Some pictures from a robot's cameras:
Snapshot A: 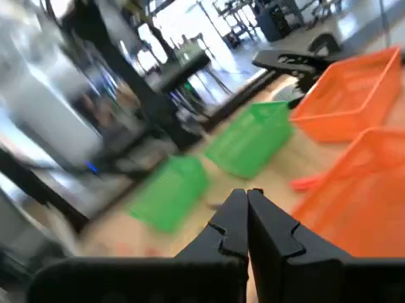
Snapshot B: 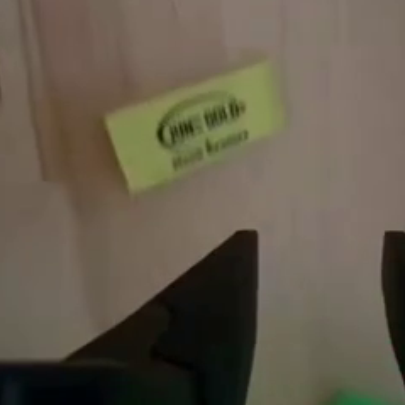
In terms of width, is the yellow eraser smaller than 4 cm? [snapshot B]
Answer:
yes
